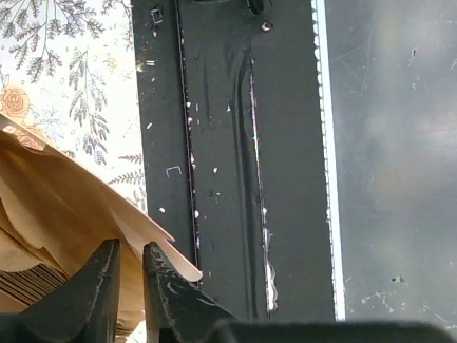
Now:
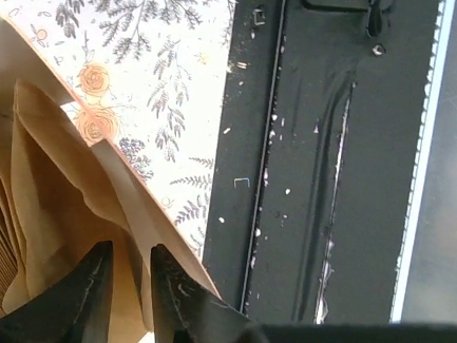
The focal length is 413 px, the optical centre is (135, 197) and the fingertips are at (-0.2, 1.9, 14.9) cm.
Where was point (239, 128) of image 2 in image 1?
[160, 121]
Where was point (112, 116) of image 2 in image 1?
[38, 133]
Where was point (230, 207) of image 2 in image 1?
[168, 196]
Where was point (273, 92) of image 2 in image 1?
[183, 81]
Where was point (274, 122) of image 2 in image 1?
[190, 109]
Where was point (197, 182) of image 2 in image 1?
[131, 178]
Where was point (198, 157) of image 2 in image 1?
[127, 155]
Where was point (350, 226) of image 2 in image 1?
[278, 191]
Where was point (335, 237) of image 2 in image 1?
[267, 204]
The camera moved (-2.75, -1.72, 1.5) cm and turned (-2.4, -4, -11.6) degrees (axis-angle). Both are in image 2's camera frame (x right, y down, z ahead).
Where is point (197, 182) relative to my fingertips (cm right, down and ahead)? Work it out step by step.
Match in image 1: (131, 178)
Lens distortion: small
With the camera's turn undone = (131, 178) rotated by (2.4, 4, 11.6) degrees = (165, 163)
Shift in x = 165 - 197 = -32 px
Pixels from centre = 165 - 135 = 30 px
Depth = (focal length * move right - pixels from centre * move ahead) / shift = (413 * (-2.75) - 30 * 1.5) / (-32) = (-1135.75 - 45) / (-32) = -1180.75 / (-32) = 36.9 cm
Right of the camera = (x - centre x) * depth / focal length = (197 - 135) * 36.9 / 413 = 5.5 cm
Down from the camera = (y - centre y) * depth / focal length = (182 - 197) * 36.9 / 413 = -1.3 cm
From the fingertips = (right, down, depth) - fingertips = (5.5, -1.3, 36.9) - (-0.2, 1.9, 14.9) = (5.7, -3.2, 22.0) cm
If I closed now, would that point be between the fingertips? no
